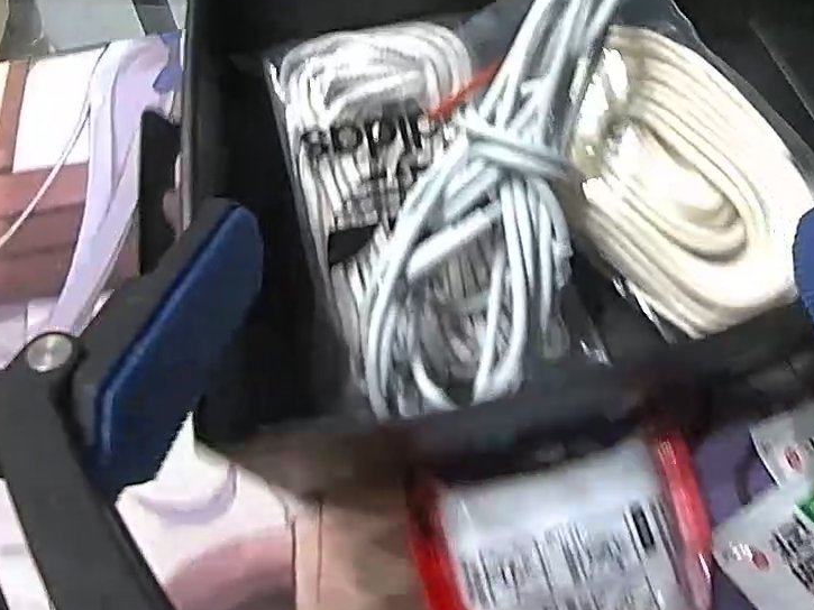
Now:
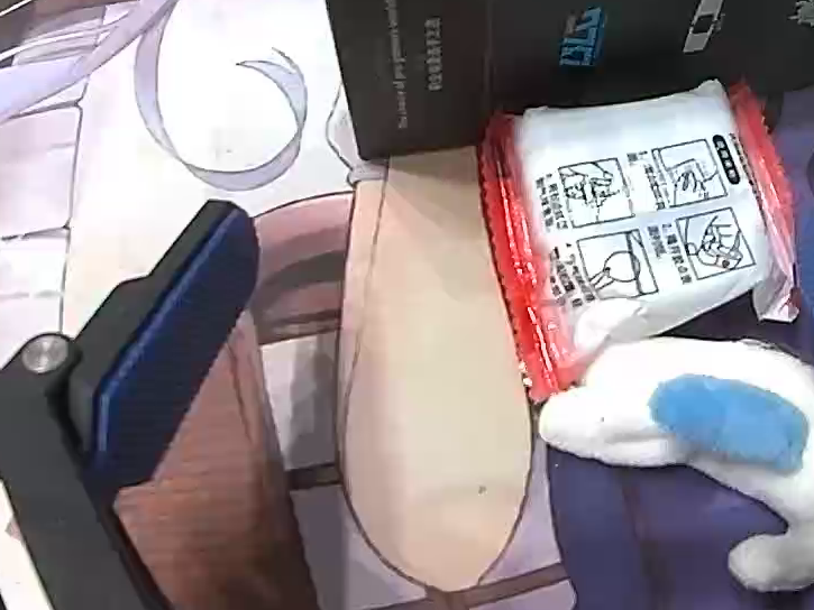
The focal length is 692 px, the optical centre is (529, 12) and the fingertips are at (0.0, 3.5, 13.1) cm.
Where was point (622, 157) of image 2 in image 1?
[540, 536]
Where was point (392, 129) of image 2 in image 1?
[322, 475]
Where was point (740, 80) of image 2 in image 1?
[668, 408]
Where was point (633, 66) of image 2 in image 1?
[553, 433]
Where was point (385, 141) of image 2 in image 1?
[317, 483]
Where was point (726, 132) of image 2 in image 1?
[643, 496]
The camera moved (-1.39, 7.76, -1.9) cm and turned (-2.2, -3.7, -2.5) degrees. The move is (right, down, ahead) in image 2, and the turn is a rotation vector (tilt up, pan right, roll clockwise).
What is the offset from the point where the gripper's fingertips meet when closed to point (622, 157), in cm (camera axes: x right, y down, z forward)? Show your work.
Match in image 1: (540, 536)
Lens distortion: too large to triangulate
Depth by eye: about 13.9 cm
Right of the camera = (x - centre x) * depth / focal length = (622 - 529) * 13.9 / 692 = 1.9 cm
Down from the camera = (y - centre y) * depth / focal length = (157 - 12) * 13.9 / 692 = 2.9 cm
Offset = (right, down, depth) - fingertips = (1.9, 2.9, 13.9) - (0.0, 3.5, 13.1) = (1.9, -0.6, 0.8) cm
If I closed now, would that point be between the fingertips? maybe
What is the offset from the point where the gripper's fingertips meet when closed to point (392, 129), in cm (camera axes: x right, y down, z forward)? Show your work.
Match in image 1: (322, 475)
Lens distortion: too large to triangulate
Depth by eye: about 15.3 cm
Right of the camera = (x - centre x) * depth / focal length = (392 - 529) * 15.3 / 692 = -3.0 cm
Down from the camera = (y - centre y) * depth / focal length = (129 - 12) * 15.3 / 692 = 2.6 cm
Offset = (right, down, depth) - fingertips = (-3.0, 2.6, 15.3) - (0.0, 3.5, 13.1) = (-3.0, -0.9, 2.2) cm
If I closed now, would that point be between the fingertips? no
